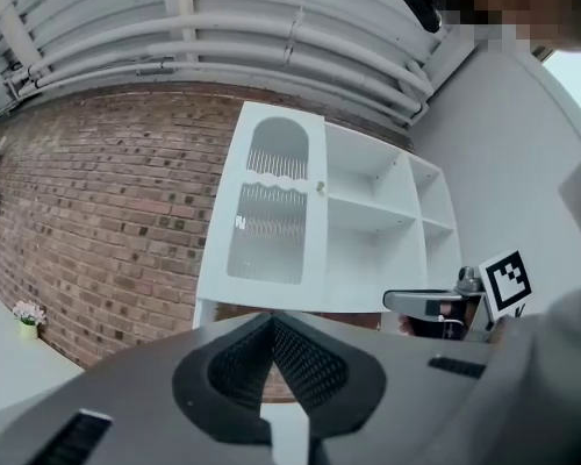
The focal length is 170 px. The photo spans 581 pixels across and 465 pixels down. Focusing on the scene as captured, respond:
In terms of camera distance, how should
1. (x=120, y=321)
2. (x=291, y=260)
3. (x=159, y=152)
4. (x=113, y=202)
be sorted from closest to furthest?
(x=291, y=260) → (x=120, y=321) → (x=113, y=202) → (x=159, y=152)

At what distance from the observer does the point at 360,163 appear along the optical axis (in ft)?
2.515

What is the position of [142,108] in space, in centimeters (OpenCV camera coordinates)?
(-88.8, -75.8, 69.3)

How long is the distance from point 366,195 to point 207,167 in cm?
77.5

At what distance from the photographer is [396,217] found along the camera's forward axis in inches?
23.65

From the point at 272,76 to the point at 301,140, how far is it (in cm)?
78.3

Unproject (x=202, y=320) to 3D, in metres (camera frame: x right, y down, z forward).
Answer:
(-0.198, 0.210, 0.358)

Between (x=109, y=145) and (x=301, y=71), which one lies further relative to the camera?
(x=301, y=71)

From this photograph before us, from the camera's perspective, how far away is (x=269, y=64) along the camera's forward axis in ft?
2.729

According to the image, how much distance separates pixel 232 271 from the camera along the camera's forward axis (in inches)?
15.04

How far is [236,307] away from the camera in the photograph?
24.61 inches

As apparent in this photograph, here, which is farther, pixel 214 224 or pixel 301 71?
pixel 301 71

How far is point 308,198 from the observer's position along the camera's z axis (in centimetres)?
46.5

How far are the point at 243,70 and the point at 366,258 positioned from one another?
49.96 inches

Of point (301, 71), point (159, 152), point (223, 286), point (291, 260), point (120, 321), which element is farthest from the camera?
point (301, 71)

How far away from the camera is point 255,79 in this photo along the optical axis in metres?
0.938

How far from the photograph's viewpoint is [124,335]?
47.0cm

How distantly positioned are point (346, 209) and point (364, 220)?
0.120 metres

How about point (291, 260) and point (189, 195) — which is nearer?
point (291, 260)

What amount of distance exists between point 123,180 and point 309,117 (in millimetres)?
877

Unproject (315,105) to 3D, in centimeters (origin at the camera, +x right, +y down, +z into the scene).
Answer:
(19.3, -86.2, 103.2)

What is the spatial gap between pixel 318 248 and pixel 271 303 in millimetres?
175

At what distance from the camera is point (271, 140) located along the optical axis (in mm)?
492
